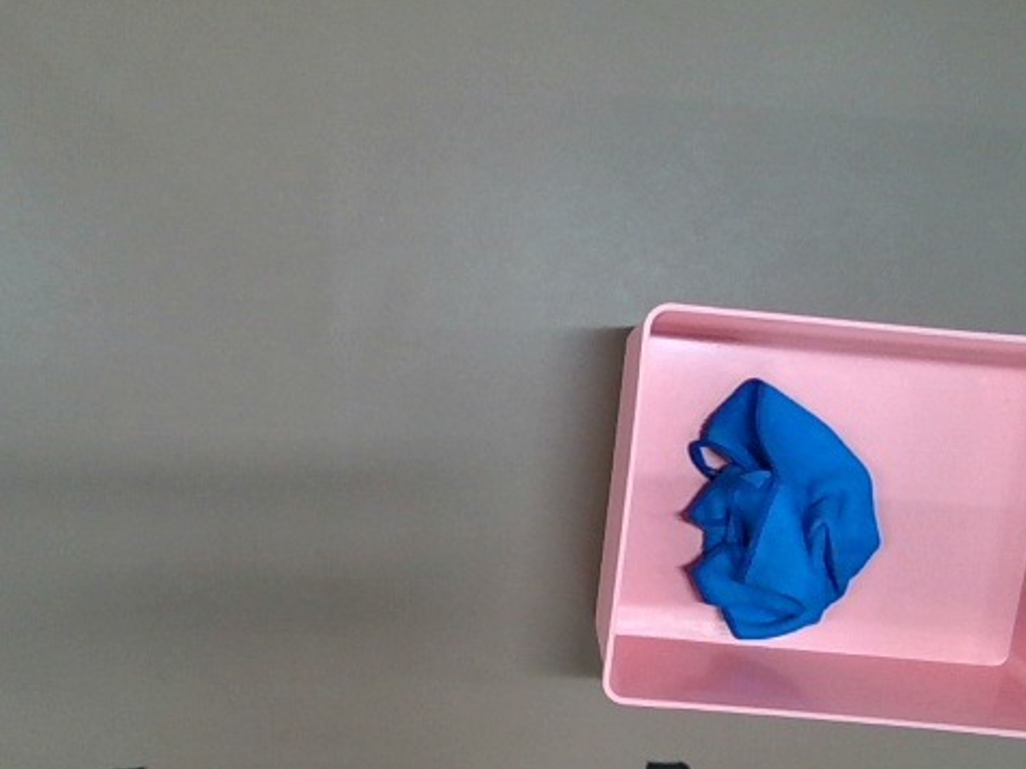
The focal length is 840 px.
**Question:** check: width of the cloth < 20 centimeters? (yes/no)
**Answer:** Yes.

